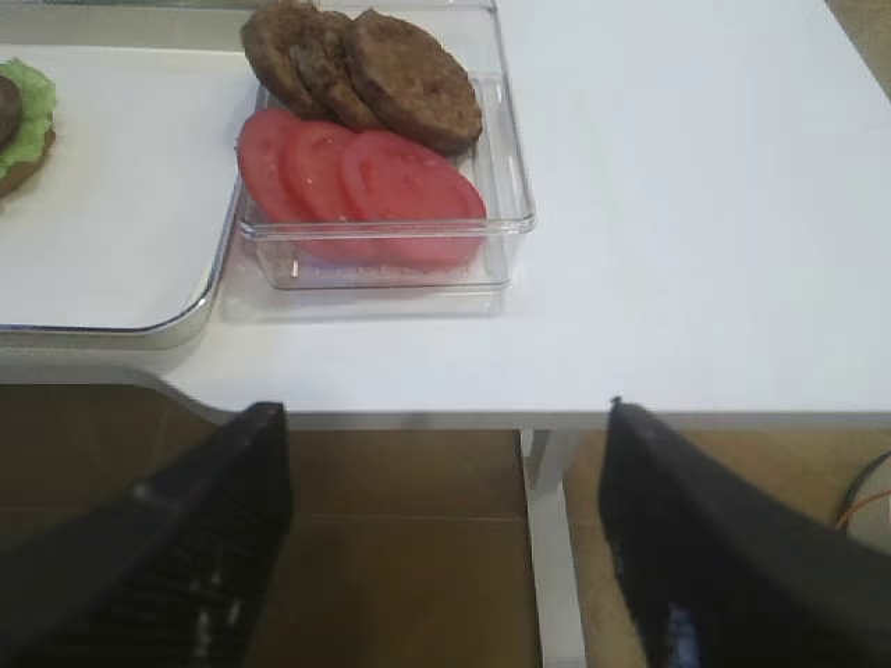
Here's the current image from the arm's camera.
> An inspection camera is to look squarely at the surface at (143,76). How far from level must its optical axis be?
89 deg
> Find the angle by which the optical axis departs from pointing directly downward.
35 deg
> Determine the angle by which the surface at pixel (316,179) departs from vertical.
58 deg
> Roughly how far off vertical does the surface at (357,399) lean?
90 deg
